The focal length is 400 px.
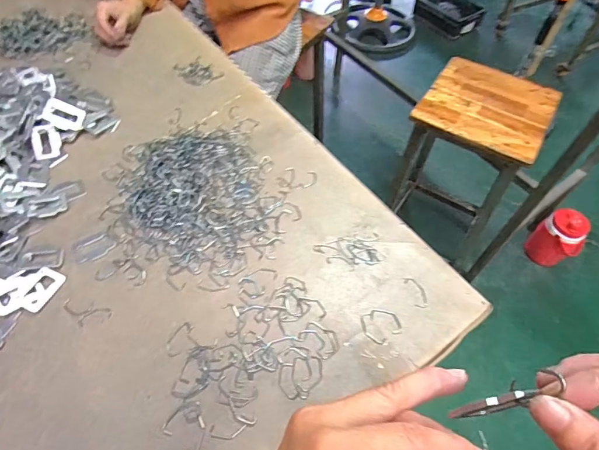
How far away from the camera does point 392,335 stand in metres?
0.482

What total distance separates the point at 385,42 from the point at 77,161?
2275 millimetres

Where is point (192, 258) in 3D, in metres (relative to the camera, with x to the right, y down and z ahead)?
(-0.143, 0.044, 0.534)

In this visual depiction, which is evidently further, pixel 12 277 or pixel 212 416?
pixel 12 277

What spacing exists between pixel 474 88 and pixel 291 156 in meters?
0.671

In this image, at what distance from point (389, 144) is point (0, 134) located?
1654 millimetres

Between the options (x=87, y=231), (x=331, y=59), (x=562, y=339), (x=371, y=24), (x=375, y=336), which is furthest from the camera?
(x=371, y=24)

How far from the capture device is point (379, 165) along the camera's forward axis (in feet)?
5.522

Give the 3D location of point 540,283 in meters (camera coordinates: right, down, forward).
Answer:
(0.874, 0.211, 1.452)

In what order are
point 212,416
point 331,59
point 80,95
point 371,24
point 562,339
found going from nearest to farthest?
1. point 212,416
2. point 80,95
3. point 562,339
4. point 331,59
5. point 371,24

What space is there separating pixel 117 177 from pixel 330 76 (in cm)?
172.1

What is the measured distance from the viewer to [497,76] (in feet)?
3.493

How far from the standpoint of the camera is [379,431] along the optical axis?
0.184m

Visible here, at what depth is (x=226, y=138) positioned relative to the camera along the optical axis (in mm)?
669

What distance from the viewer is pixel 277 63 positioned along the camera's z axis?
103.2cm

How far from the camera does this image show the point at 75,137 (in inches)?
25.93

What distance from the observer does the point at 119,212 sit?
1.887ft

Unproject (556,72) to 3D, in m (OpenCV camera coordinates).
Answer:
(1.377, -0.818, 2.144)

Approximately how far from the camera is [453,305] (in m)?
0.499

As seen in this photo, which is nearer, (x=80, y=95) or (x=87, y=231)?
(x=87, y=231)

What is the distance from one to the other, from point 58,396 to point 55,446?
4.9 cm

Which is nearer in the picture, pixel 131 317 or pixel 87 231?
pixel 131 317

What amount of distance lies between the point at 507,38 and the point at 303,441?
2891 millimetres
